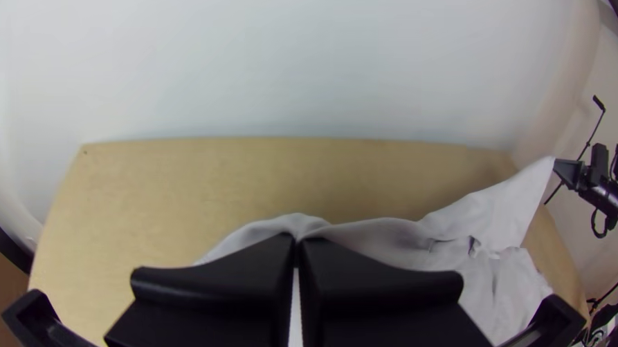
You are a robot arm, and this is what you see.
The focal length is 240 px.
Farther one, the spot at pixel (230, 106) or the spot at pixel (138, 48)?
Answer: The spot at pixel (230, 106).
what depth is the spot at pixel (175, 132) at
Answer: 37.6 cm.
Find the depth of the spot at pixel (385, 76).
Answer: 41.1 cm.
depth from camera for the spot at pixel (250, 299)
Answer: 3.8 cm.
